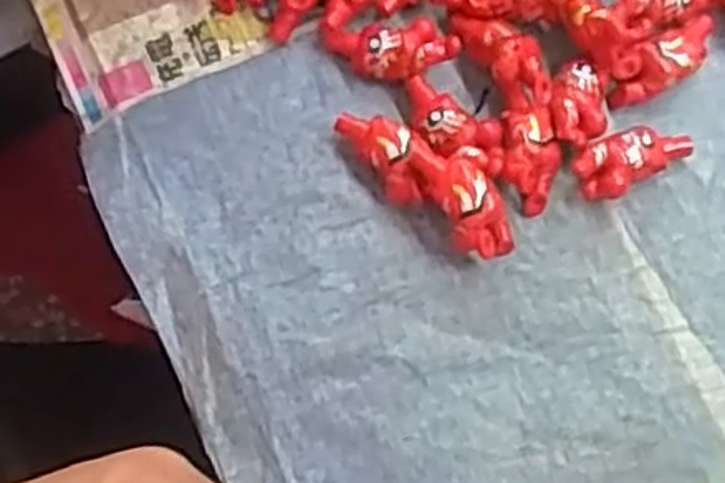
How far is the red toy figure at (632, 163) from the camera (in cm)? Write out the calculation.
Endpoints: (582, 197), (688, 137)
Physical size ~ 3.9 cm
Size in the image = sqrt((688 - 582)**2 + (197 - 137)**2) = 122 px
Focal length ~ 1060 px
Depth = focal length * physical size / size in the image = 1060 * 3.9 / 122 = 33.9 cm
